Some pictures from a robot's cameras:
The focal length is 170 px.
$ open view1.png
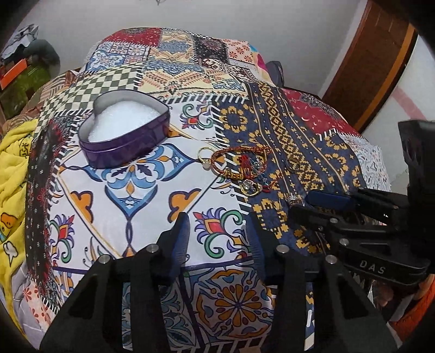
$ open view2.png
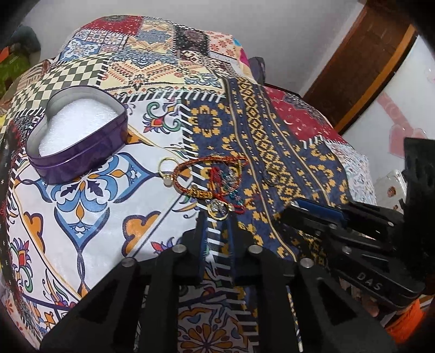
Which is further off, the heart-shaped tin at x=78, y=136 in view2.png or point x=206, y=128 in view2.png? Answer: point x=206, y=128 in view2.png
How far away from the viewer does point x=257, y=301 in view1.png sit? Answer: 9.2 cm
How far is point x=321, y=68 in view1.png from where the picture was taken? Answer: 141.5 cm
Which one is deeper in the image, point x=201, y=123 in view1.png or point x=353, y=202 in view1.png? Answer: point x=201, y=123 in view1.png
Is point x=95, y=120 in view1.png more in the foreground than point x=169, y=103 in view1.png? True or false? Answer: true
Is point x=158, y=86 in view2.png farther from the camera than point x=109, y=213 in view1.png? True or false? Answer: true
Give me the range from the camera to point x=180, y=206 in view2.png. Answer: 13.0 cm
